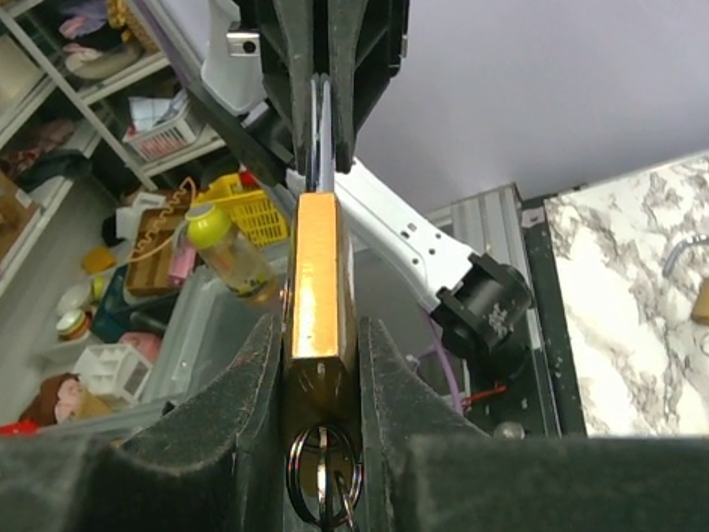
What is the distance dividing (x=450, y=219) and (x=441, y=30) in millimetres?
267

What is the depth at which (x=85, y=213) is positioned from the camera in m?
2.706

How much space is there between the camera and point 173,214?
2.243 metres

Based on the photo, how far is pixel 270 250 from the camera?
39.16 inches

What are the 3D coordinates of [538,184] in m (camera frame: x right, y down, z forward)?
(0.259, -0.115, 0.829)

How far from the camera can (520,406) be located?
0.602m

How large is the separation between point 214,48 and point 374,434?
0.470 m

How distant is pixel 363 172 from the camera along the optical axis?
1.878ft

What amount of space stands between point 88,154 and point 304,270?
8.677 feet

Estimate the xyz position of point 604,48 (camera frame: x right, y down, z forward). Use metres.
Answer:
(0.293, -0.254, 0.681)

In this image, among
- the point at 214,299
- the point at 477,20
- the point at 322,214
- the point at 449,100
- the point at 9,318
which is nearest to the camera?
the point at 322,214

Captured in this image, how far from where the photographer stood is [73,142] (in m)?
2.524

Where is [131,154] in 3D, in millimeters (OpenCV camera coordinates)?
(-927, -464, 2441)

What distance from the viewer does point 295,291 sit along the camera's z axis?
4.48 inches

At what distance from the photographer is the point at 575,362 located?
2.007 ft

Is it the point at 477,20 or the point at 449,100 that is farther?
the point at 449,100

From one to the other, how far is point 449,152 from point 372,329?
0.708 meters

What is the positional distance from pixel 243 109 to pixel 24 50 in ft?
7.241

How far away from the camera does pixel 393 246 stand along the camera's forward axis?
55.7 centimetres

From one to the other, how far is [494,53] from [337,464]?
2.227ft

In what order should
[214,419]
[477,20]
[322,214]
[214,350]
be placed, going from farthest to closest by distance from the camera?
[214,350] > [477,20] > [322,214] > [214,419]

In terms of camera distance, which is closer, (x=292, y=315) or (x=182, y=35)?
(x=292, y=315)

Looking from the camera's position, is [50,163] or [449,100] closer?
[449,100]
